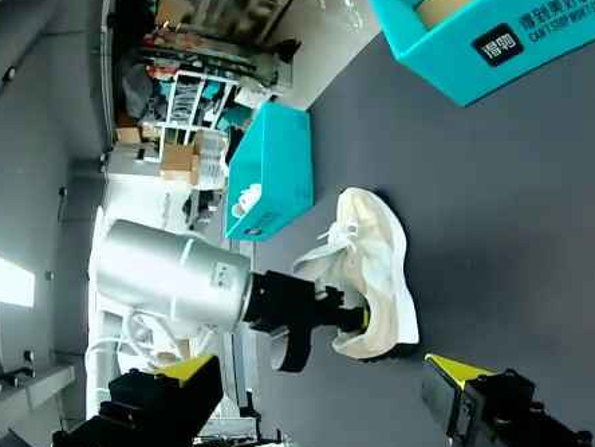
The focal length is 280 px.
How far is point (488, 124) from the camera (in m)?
0.301
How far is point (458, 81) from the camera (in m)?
0.281
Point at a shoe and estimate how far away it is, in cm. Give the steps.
Position in the image: (359, 262)
Edge pixels: (334, 223), (398, 343)
Apparent span = √((398 − 334)² + (343 − 223)²) = 136 px
Actual span ≈ 20.5 cm
Distance = focal length × actual span / apparent span = 280 × 20.5 / 136 = 42.2 cm
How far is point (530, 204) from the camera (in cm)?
25.9
